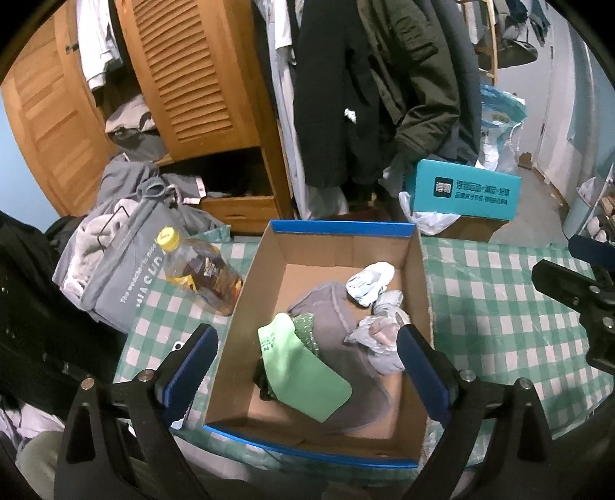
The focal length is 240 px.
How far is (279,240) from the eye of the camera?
1.290 ft

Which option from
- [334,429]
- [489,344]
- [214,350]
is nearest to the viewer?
[214,350]

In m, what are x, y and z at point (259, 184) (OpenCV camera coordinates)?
(-0.237, -0.378, 1.135)

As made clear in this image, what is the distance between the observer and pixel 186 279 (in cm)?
29.5

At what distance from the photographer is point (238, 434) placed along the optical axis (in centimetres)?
19.5

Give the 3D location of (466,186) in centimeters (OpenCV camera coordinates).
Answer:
(40.5, -18.2, 47.6)

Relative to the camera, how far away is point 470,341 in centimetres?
29.2

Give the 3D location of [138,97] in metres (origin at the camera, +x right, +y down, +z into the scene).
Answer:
(-0.737, -0.708, 0.648)

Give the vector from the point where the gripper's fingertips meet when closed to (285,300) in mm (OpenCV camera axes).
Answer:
(-35, 37, 267)

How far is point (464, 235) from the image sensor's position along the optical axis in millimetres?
588

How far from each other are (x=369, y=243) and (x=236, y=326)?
22.9 centimetres

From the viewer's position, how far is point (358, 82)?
435 millimetres

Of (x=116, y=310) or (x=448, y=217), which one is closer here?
(x=116, y=310)

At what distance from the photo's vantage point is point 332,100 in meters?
0.46

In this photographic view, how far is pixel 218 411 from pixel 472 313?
0.41 meters

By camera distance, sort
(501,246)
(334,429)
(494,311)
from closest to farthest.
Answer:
(334,429) < (494,311) < (501,246)

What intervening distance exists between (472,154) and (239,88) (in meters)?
0.65

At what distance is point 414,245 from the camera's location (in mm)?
313

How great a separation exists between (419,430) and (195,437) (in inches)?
12.42

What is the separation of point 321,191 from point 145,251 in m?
0.59

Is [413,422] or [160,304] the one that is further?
[160,304]

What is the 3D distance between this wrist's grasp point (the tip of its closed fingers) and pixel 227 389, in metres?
0.19

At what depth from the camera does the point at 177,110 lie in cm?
57.5

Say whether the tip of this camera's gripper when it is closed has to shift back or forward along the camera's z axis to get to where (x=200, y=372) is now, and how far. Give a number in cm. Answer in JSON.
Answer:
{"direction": "back", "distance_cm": 4.5}

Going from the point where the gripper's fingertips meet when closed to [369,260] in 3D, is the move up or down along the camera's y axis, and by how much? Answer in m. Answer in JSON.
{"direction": "up", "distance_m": 0.032}

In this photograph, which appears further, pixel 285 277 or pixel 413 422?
pixel 285 277

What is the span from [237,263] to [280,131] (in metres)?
0.50
